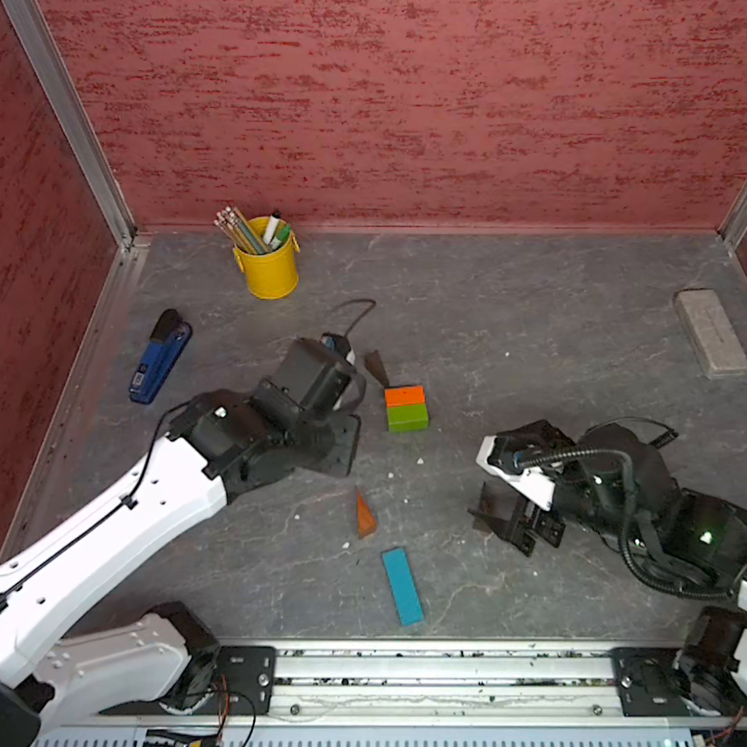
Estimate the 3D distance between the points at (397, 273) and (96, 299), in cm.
56.4
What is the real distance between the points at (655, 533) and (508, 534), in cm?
15.0
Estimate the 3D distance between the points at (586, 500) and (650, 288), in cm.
62.0
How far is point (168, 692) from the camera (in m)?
0.632
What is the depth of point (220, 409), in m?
0.530
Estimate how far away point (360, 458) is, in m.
0.942
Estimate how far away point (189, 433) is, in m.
0.512
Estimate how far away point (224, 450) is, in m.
0.504
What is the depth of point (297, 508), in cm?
89.1
